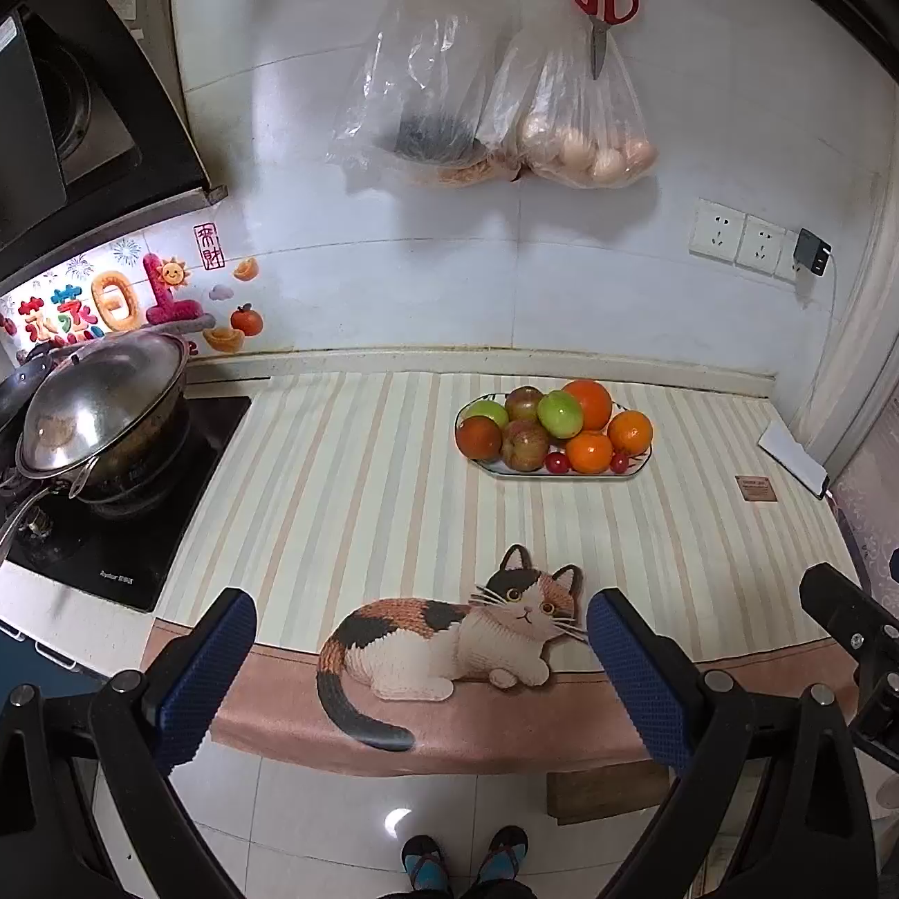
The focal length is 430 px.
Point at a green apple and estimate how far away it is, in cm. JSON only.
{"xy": [560, 413], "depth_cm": 49.1}
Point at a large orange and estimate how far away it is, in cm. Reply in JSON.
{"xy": [595, 401], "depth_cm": 52.1}
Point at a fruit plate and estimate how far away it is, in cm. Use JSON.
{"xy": [637, 463], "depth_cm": 51.1}
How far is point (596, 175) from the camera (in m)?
0.37
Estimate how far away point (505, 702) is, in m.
0.35
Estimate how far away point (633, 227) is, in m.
0.47
